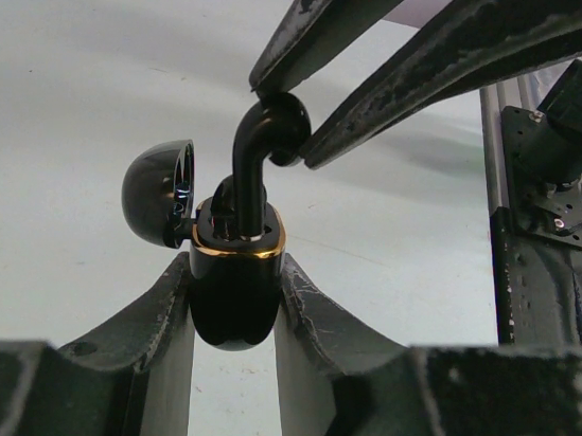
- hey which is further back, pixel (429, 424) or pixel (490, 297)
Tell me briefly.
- Looks like pixel (490, 297).
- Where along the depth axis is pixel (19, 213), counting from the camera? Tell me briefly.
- Somewhere near 37.7 centimetres.
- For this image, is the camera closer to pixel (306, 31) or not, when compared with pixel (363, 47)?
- Yes.
